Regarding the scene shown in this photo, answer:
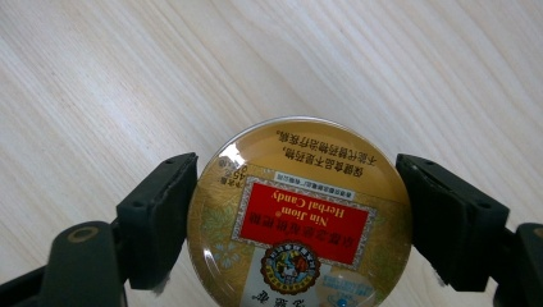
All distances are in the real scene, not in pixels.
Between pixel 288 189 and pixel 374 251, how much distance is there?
29mm

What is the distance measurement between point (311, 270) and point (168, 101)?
12.3 centimetres

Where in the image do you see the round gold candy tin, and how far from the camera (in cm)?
(297, 221), 7.4 cm

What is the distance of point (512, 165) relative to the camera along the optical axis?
0.573ft

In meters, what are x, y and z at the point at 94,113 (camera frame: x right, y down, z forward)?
(-0.099, -0.022, 0.155)

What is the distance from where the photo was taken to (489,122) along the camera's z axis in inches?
6.81

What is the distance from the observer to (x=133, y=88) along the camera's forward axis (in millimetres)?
156

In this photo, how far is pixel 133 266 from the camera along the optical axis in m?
0.065

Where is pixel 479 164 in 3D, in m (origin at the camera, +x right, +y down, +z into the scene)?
(0.131, 0.007, 0.173)

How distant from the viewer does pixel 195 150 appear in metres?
0.159

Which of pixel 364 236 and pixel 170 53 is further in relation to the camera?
pixel 170 53

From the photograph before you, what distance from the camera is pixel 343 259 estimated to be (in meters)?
0.075

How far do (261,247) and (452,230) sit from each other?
1.86 inches

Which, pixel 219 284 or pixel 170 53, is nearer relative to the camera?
pixel 219 284

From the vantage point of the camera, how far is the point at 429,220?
74 millimetres

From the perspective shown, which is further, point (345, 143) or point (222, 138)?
point (222, 138)

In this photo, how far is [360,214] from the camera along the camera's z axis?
0.245 ft

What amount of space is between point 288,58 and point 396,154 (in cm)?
8.7
